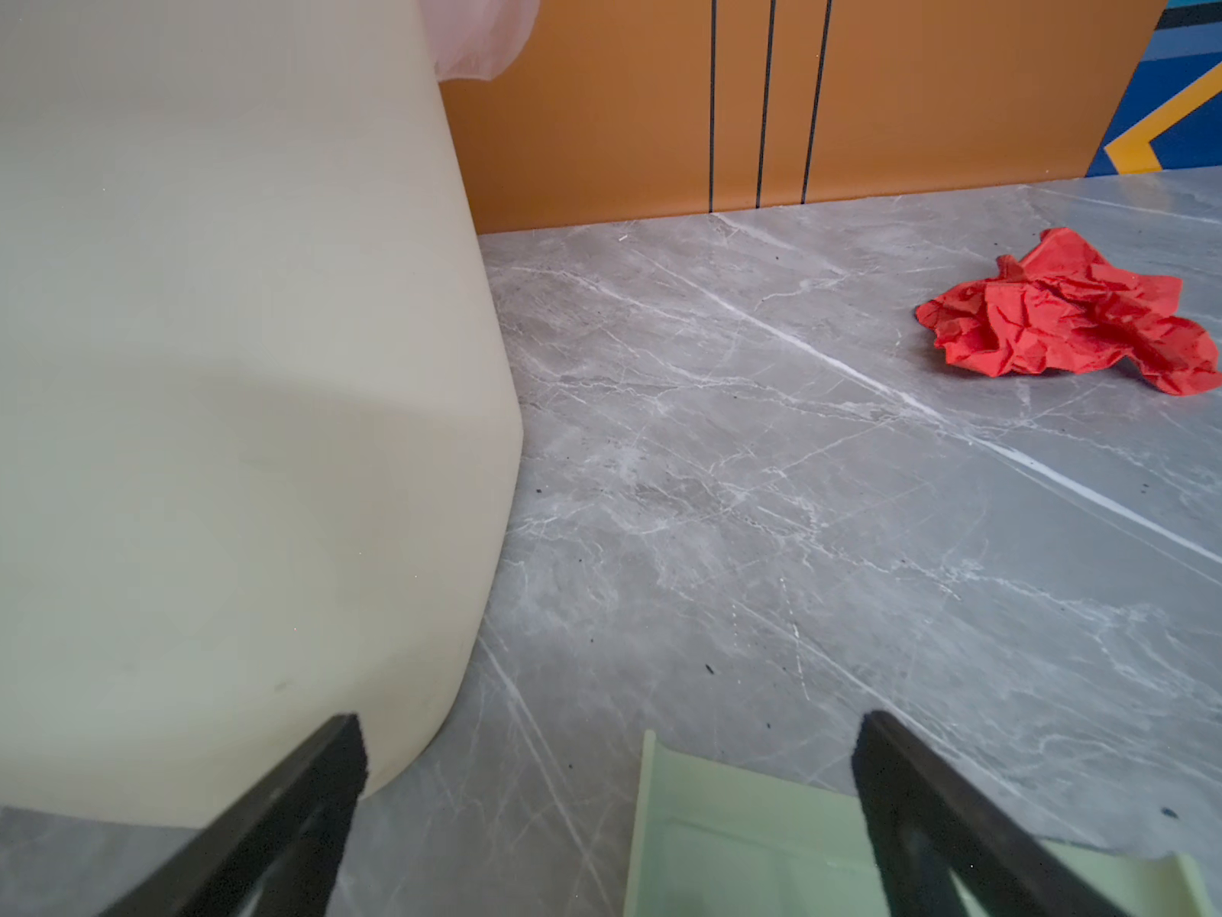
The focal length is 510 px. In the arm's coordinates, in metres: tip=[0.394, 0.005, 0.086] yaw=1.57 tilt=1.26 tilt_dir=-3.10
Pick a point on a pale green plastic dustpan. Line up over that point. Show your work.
Pale green plastic dustpan: at (728, 834)
Spot straight below the gripper: (632, 831)
Offset right in the picture ≈ 0.027 m
Offset up in the picture ≈ 0.000 m
Picture right, in the arm's axes = (cos(yaw), sin(yaw)) = (cos(1.57), sin(1.57)) = (0.001, 1.000)
Picture up, in the arm's axes = (-sin(yaw), cos(yaw)) = (-1.000, 0.001)
Move = offset right × picture right + offset up × picture up = 0.027 × (0.001, 1.000) + 0.000 × (-1.000, 0.001) = (0.000, 0.027) m
Goal = tip + move = (0.394, 0.005) + (0.000, 0.027) = (0.394, 0.032) m
Length of the move = √(0.000² + 0.027²) = 0.027 m
Lined up to begin with (within 0.02 m)? 0.027 ≥ 0.02, so no
